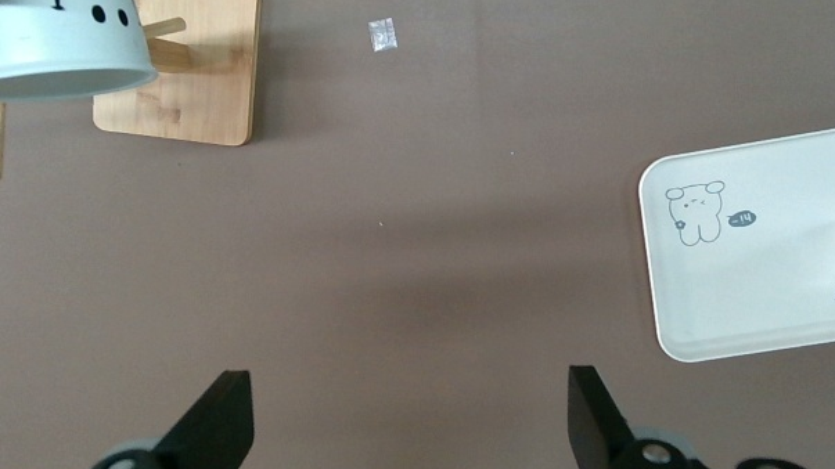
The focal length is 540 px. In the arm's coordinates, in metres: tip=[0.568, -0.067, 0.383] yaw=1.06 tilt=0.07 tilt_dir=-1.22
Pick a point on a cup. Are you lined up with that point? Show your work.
Cup: pixel (61, 6)
Where the gripper would land: (455, 184)
Error right in the image ≈ -0.183 m
Error up in the image ≈ 0.135 m
Image right, in the arm's axes = (cos(yaw), sin(yaw)) = (cos(1.06), sin(1.06)) = (0.489, 0.872)
Image up, in the arm's axes = (-sin(yaw), cos(yaw)) = (-0.872, 0.489)
Move = error right × image right + error up × image up = -0.183 × (0.489, 0.872) + 0.135 × (-0.872, 0.489) = (-0.207, -0.094) m
Goal = tip + move = (0.568, -0.067) + (-0.207, -0.094) = (0.361, -0.161) m
Length of the move = √((-0.207)² + (-0.094)²) = 0.227 m
Lined up (within 0.02 m)? 0.227 ≥ 0.02, so no
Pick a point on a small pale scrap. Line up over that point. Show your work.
Small pale scrap: pixel (384, 35)
Where the gripper would land: (455, 184)
Error right in the image ≈ -0.068 m
Error up in the image ≈ 0.150 m
Image right, in the arm's axes = (cos(yaw), sin(yaw)) = (cos(1.06), sin(1.06)) = (0.489, 0.872)
Image up, in the arm's axes = (-sin(yaw), cos(yaw)) = (-0.872, 0.489)
Move = error right × image right + error up × image up = -0.068 × (0.489, 0.872) + 0.150 × (-0.872, 0.489) = (-0.164, 0.014) m
Goal = tip + move = (0.568, -0.067) + (-0.164, 0.014) = (0.404, -0.053) m
Length of the move = √((-0.164)² + 0.014²) = 0.165 m
Already lined up (within 0.02 m)? 0.165 ≥ 0.02, so no
